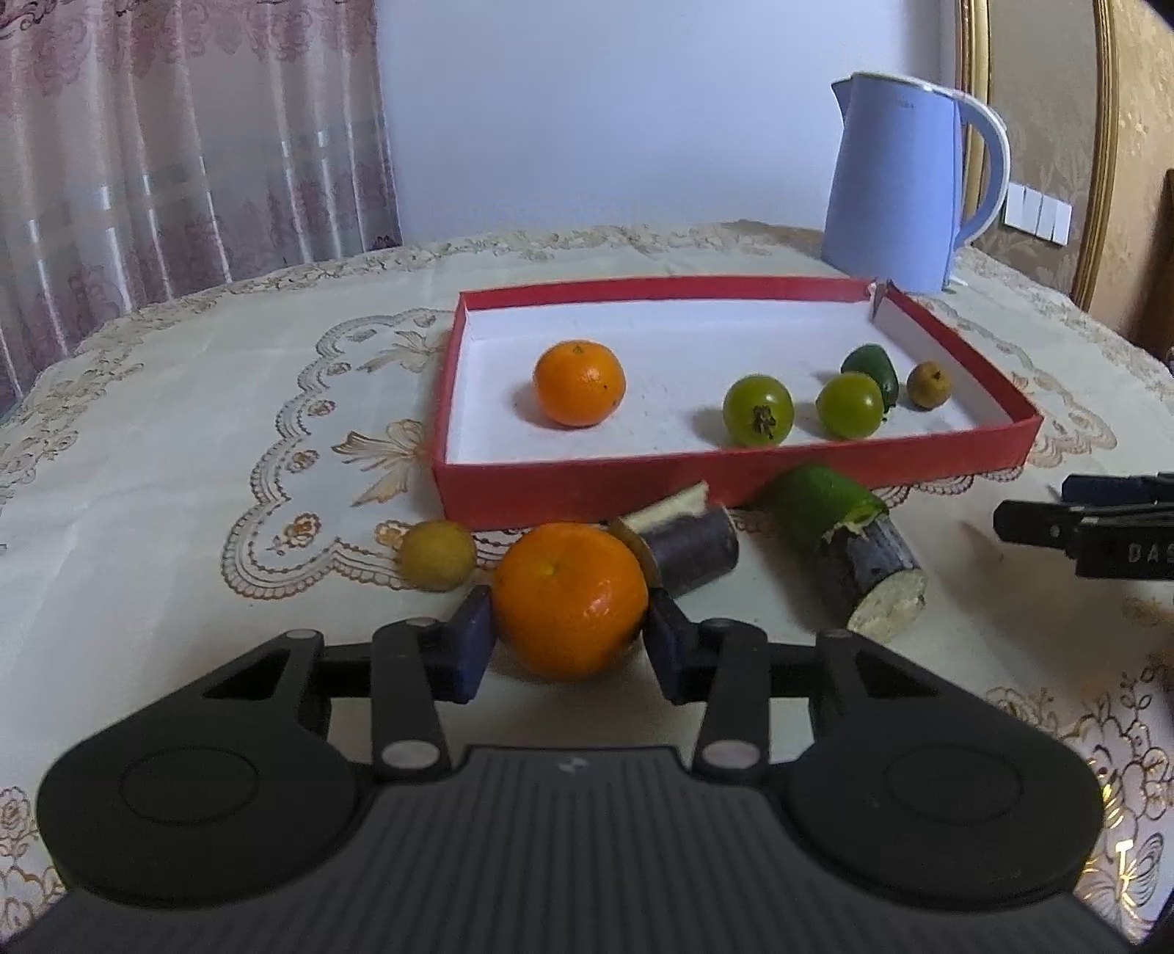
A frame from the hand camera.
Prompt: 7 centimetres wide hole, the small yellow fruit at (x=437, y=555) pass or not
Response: Yes.

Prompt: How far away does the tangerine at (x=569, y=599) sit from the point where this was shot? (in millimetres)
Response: About 130 millimetres.

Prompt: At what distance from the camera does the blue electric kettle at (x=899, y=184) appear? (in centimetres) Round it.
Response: About 42 centimetres.

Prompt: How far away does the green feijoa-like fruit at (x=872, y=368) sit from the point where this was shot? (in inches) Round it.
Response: About 11 inches.

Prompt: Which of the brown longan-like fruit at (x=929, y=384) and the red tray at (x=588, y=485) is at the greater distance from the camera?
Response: The brown longan-like fruit.

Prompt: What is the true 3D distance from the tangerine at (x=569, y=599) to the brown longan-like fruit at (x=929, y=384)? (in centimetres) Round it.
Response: About 26 centimetres.

